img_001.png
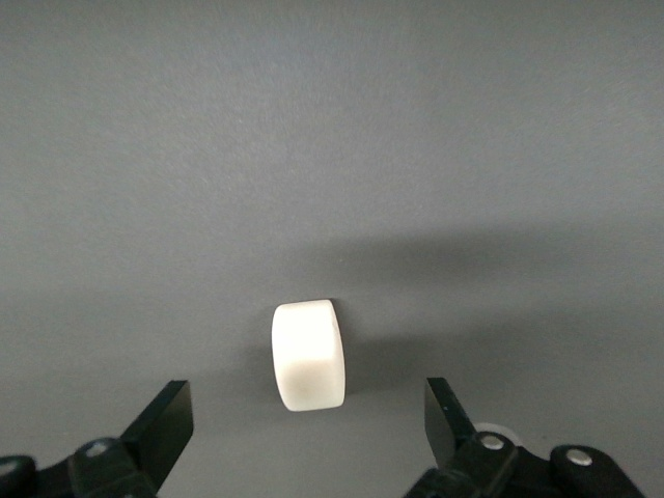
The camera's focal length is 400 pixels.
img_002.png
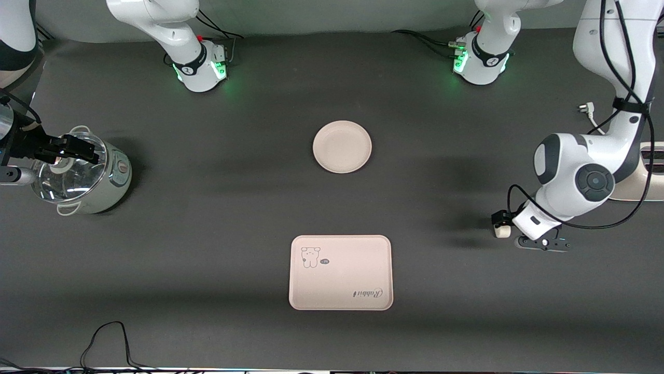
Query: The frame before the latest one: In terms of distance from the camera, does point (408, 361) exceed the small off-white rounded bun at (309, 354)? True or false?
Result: true
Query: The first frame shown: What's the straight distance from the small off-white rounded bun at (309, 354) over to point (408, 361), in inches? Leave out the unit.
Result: 2.8
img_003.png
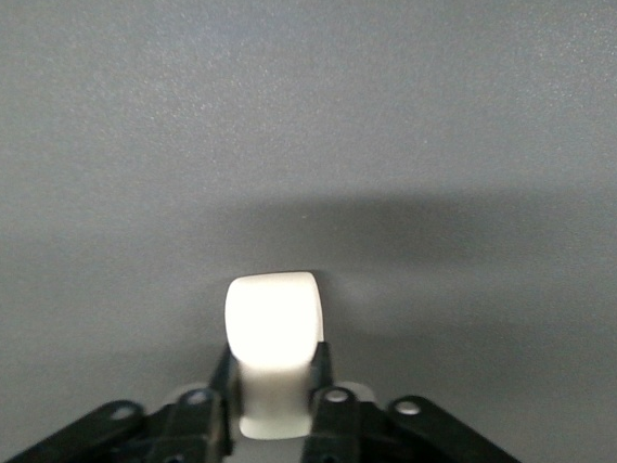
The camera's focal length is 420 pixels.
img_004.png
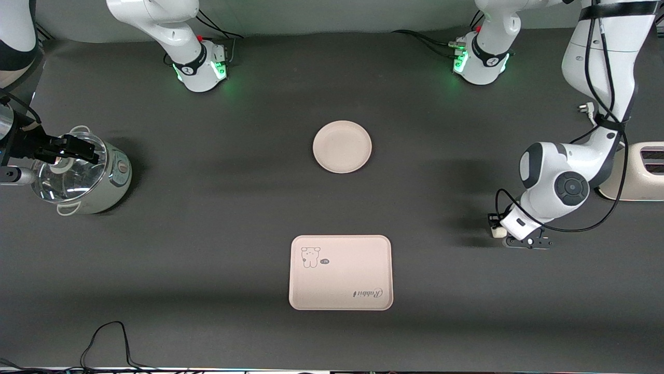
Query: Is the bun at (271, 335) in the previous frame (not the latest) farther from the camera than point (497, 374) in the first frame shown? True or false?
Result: false
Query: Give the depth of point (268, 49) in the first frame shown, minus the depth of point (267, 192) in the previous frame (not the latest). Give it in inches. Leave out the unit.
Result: 2.2
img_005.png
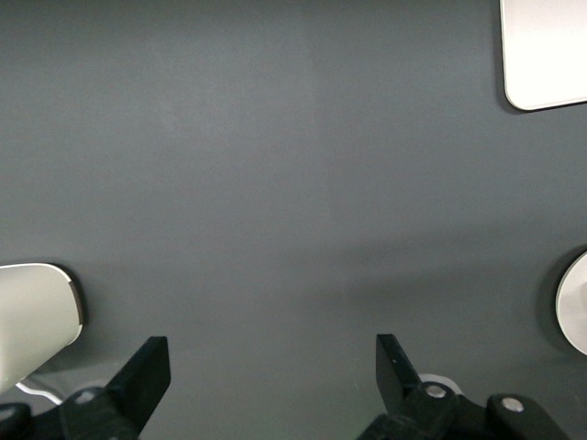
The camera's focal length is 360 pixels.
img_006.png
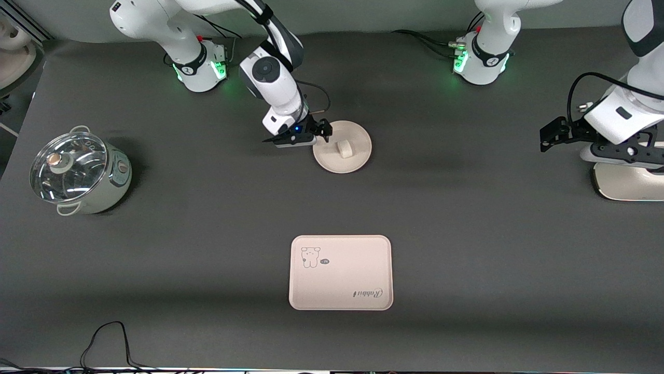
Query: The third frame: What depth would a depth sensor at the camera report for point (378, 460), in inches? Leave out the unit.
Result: 4.3
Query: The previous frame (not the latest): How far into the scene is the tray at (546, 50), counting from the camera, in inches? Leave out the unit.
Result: 19.5
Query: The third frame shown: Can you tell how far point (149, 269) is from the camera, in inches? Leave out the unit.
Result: 6.7
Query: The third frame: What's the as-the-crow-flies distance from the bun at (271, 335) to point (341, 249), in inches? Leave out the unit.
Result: 1.9
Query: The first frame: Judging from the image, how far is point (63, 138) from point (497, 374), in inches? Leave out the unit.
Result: 11.6
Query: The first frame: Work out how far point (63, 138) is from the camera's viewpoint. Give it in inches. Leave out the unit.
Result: 9.1
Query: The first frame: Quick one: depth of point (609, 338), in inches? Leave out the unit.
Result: 9.5
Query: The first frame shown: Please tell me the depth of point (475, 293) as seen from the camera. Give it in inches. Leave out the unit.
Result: 9.4
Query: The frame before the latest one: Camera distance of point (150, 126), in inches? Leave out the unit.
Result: 20.0
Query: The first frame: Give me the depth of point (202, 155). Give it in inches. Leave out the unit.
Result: 9.1
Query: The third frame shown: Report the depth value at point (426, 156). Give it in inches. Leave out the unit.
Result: 6.4
